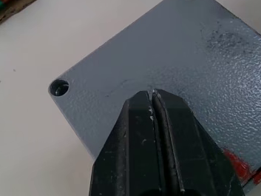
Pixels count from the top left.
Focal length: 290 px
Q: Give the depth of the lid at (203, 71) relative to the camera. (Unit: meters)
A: 0.110m
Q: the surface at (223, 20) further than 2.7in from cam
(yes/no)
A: Yes
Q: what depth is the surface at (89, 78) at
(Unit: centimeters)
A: 11.9cm
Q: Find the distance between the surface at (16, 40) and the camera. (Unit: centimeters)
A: 20.1cm
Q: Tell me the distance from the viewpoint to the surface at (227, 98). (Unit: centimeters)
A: 10.4cm
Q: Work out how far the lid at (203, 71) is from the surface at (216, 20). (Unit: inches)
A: 0.9in
